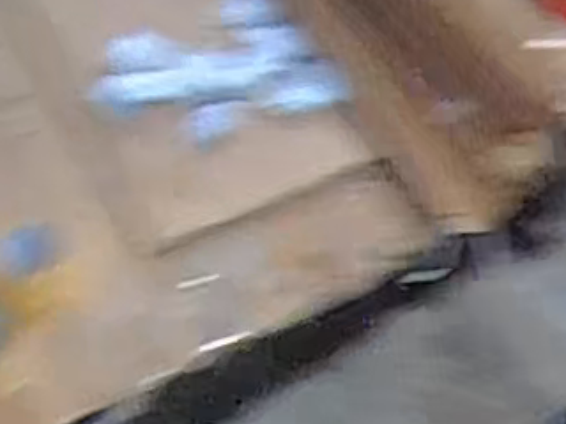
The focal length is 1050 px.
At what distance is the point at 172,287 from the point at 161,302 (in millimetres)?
23

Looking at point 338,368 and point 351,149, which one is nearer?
point 351,149

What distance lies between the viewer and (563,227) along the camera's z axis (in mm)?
2043

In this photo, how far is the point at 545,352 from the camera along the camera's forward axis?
214.8 cm

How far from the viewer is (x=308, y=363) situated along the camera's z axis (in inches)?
75.12

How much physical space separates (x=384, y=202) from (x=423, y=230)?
0.061m

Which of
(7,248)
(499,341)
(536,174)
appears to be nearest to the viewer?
(7,248)

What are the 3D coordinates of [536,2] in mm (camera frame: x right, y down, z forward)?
(361, -298, 1497)

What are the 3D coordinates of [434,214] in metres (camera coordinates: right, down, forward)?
(0.195, 0.003, 1.359)

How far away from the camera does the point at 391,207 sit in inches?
52.95

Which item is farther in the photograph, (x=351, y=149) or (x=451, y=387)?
(x=451, y=387)

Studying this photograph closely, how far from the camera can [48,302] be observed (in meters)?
1.240

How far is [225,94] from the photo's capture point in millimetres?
1418

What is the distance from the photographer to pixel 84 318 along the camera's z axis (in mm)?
1251

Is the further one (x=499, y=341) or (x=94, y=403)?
(x=499, y=341)

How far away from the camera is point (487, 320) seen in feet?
6.874

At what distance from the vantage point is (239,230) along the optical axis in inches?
52.02

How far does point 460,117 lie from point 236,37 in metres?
0.332

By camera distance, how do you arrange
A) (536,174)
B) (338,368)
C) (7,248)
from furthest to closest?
(338,368), (536,174), (7,248)

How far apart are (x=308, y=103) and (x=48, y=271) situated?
42.4 cm

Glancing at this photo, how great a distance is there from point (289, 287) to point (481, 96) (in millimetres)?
341

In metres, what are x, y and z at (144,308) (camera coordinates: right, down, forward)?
(-0.167, 0.116, 1.272)

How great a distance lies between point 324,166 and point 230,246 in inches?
6.69
